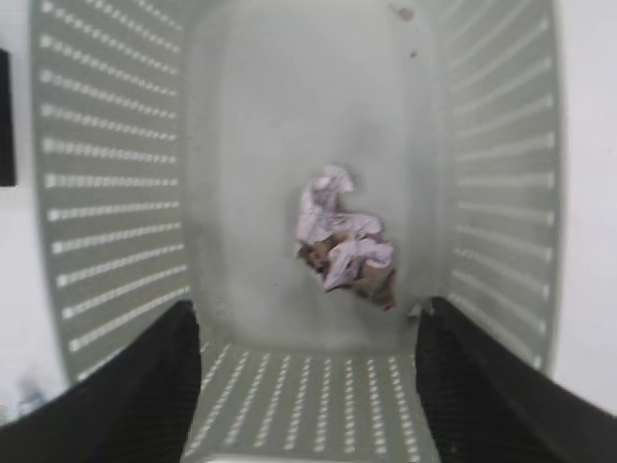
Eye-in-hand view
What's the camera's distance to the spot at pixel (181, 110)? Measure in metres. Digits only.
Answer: 0.230
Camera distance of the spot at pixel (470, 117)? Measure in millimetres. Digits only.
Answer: 202
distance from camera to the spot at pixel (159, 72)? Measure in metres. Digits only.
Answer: 0.215
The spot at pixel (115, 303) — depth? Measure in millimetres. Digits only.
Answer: 183
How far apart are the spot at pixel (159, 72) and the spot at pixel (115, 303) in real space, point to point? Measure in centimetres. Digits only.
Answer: 10.3
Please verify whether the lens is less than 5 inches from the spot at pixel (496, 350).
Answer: Yep.
